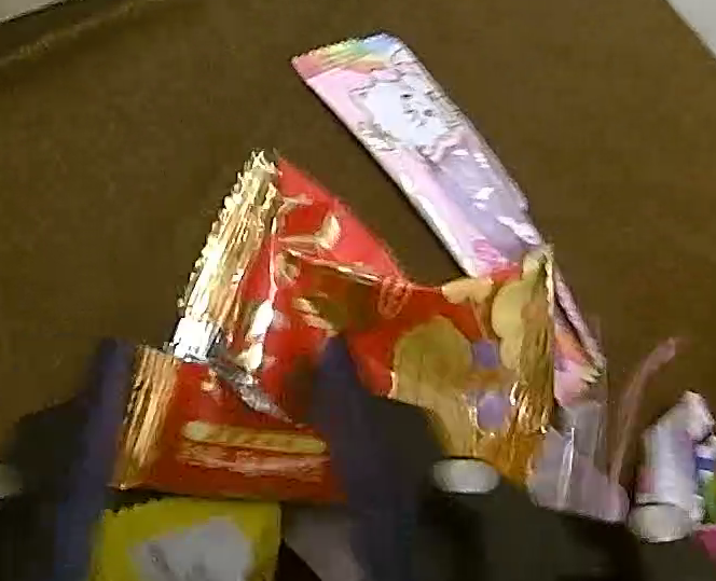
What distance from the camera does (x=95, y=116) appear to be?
5.26 inches

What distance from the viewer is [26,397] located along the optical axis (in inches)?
4.37

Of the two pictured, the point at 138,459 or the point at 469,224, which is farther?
the point at 469,224

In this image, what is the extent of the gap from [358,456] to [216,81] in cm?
10.1

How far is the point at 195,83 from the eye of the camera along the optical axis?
0.149 m

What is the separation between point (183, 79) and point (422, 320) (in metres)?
0.082

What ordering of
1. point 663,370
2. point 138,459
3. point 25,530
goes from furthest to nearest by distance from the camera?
point 663,370
point 138,459
point 25,530

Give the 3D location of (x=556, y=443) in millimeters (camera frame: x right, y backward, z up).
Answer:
(48, -152, -37)

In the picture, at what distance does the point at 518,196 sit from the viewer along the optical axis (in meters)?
0.176

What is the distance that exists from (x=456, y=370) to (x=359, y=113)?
78 mm

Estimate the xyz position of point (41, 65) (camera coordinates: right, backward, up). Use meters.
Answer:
(-0.070, -0.130, 0.050)

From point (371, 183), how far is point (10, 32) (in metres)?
0.095

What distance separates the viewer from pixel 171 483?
0.107 metres

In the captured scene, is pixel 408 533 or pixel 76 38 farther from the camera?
pixel 76 38

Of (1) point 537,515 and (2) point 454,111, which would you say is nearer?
(1) point 537,515

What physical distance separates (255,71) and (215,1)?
0.023 metres

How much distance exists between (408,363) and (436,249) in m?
0.053

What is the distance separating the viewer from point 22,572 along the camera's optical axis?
0.210 ft

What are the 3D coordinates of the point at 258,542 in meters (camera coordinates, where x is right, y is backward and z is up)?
(-0.016, -0.111, -0.045)

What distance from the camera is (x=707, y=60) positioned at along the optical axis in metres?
0.284

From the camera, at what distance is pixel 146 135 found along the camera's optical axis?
0.139m

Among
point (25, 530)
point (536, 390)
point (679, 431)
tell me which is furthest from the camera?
point (679, 431)

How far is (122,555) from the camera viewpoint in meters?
0.102
